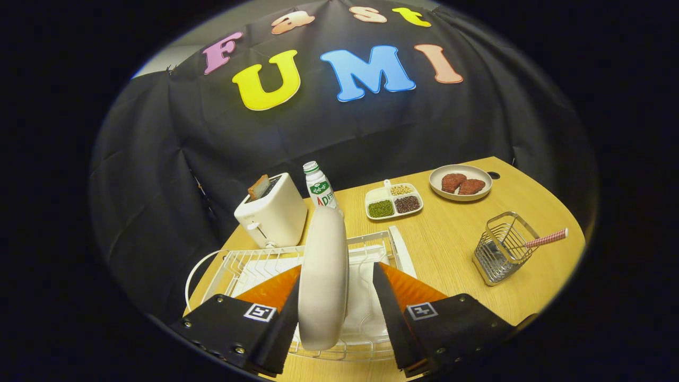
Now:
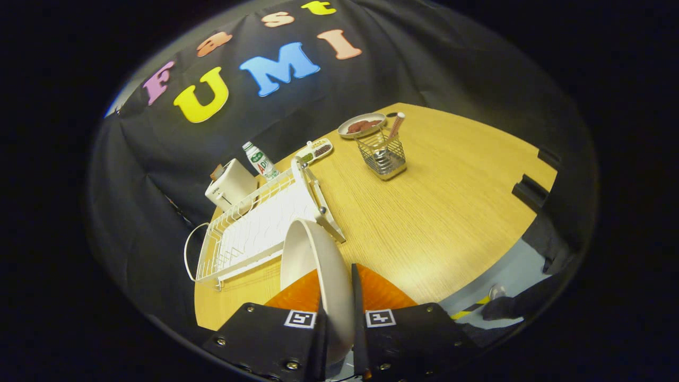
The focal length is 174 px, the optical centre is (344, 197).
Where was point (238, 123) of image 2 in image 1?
[303, 126]
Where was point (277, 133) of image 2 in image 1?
[347, 153]
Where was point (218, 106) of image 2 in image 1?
[284, 97]
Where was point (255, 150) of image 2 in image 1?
[320, 178]
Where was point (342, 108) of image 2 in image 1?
[431, 143]
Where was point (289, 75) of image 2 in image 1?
[379, 84]
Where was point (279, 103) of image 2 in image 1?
[359, 116]
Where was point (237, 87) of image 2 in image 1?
[313, 80]
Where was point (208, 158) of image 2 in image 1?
[253, 157]
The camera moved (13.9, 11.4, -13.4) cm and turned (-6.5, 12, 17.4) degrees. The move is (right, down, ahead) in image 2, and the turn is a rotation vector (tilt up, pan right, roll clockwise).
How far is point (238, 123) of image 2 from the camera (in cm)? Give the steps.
In image 1: (303, 126)
Lens distortion: too large to triangulate
Depth ≈ 67.9 cm
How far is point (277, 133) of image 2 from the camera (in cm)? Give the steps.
In image 1: (347, 153)
Lens distortion: too large to triangulate
Depth ≈ 78.1 cm
